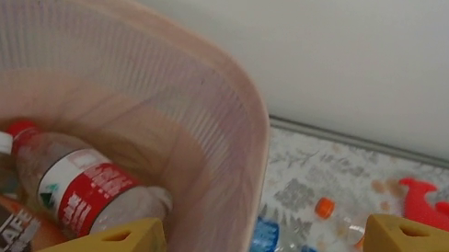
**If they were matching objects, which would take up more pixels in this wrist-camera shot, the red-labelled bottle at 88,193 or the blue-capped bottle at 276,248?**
the red-labelled bottle

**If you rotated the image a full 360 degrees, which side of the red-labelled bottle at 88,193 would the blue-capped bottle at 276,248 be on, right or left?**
right

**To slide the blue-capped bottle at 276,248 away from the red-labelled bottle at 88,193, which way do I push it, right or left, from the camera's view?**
right

